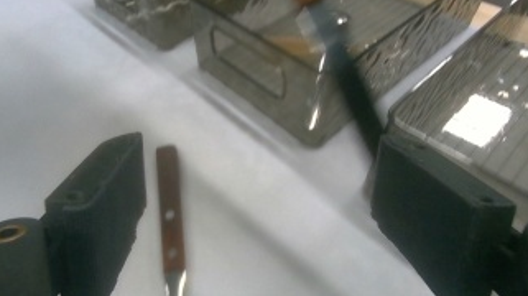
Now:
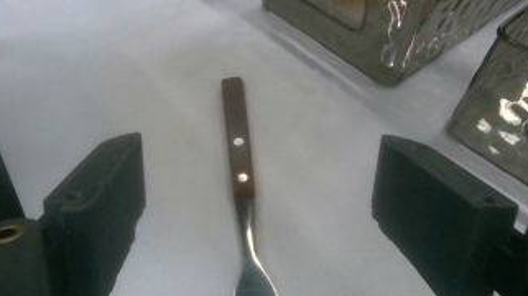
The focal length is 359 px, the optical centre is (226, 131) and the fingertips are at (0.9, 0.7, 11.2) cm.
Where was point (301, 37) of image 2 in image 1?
[235, 97]
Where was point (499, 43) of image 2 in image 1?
[390, 125]
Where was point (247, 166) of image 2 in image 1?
[177, 242]
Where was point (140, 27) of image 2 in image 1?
[79, 90]
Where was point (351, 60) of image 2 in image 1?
[279, 120]
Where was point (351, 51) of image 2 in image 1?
[278, 113]
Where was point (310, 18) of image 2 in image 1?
[239, 82]
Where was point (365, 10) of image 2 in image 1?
[284, 80]
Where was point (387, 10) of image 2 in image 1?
[301, 84]
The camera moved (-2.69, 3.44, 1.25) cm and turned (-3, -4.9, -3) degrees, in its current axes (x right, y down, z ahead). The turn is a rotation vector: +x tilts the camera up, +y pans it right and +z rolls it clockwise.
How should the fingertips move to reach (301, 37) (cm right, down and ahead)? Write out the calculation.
Same point in image 1: (235, 97)
Lens distortion: small
Without the rotation = (235, 97) rotated by (3, 4.9, 3) degrees = (268, 79)
Disparity in y = 79 - 37 = 42 px
Pixels from centre = 79 - 131 = -52 px
Depth = (focal length * move down - pixels from centre * move ahead) / disparity = (359 * 3.44 - (-52) * 1.25) / 42 = (1234.96 - (-65)) / 42 = 1299.96 / 42 = 31.0 cm
Right of the camera = (x - centre x) * depth / focal length = (301 - 226) * 31.0 / 359 = 6.5 cm
Down from the camera = (y - centre y) * depth / focal length = (37 - 131) * 31.0 / 359 = -8.1 cm
Offset = (right, down, depth) - fingertips = (6.5, -8.1, 31.0) - (0.9, 0.7, 11.2) = (5.6, -8.8, 19.8) cm
Would the fingertips close on that exact spot? no
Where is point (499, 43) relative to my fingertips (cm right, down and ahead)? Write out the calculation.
Same point in image 1: (390, 125)
Lens distortion: small
Without the rotation = (390, 125) rotated by (3, 4.9, 3) degrees = (430, 115)
Disparity in y = 115 - 43 = 72 px
Pixels from centre = 115 - 131 = -16 px
Depth = (focal length * move down - pixels from centre * move ahead) / disparity = (359 * 3.44 - (-16) * 1.25) / 72 = (1234.96 - (-20)) / 72 = 1254.96 / 72 = 17.4 cm
Right of the camera ~ 13.4 cm
Down from the camera ~ -4.3 cm
Offset = (right, down, depth) - fingertips = (13.4, -4.3, 17.4) - (0.9, 0.7, 11.2) = (12.5, -5.0, 6.2) cm
Would the fingertips close on that exact spot? no
